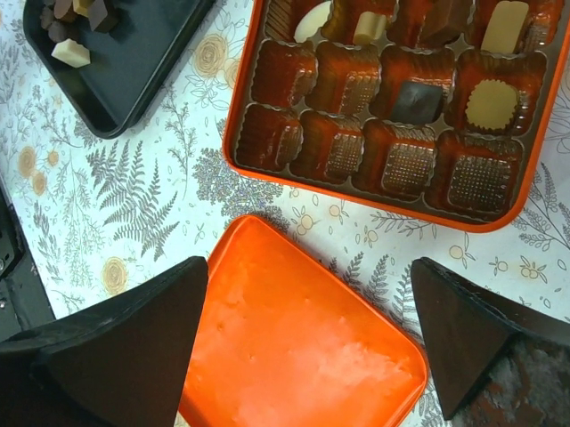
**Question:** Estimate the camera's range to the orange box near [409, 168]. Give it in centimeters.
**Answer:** The estimated depth of the orange box near [409, 168] from the camera is 24.3 cm.

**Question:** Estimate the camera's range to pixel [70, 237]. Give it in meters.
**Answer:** Looking through the camera, pixel [70, 237] is about 0.446 m away.

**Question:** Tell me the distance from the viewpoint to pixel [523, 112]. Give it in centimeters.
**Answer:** Pixel [523, 112] sits 20.4 cm from the camera.

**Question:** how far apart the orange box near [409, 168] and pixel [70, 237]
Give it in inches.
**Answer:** Measured point to point, the orange box near [409, 168] and pixel [70, 237] are 15.0 in apart.

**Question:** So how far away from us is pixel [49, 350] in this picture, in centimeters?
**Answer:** The camera sees pixel [49, 350] at a depth of 6.4 cm.

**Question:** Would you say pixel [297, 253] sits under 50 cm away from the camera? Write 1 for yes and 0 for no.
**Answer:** 1

